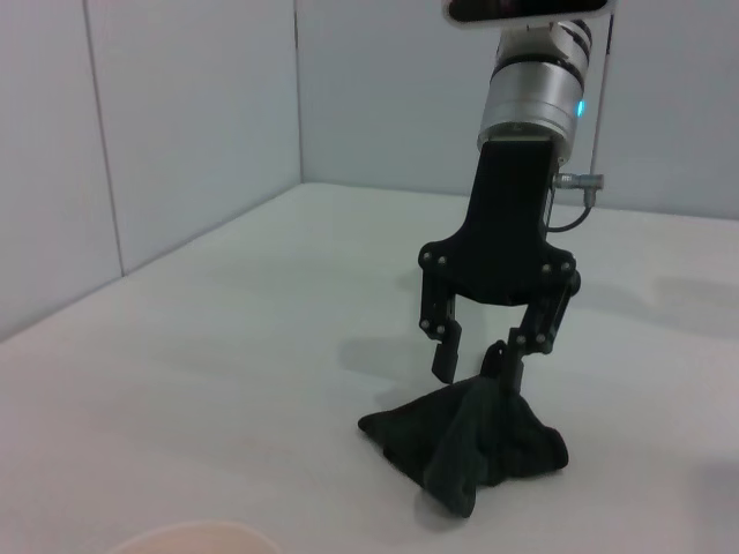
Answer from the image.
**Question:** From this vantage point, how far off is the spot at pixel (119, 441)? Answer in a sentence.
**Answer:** The camera is 42.9 cm from the spot at pixel (119, 441).

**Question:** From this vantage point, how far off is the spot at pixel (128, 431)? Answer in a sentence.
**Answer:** The camera is 43.9 cm from the spot at pixel (128, 431).

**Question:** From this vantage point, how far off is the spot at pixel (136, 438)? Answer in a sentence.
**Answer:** The camera is 43.2 cm from the spot at pixel (136, 438).

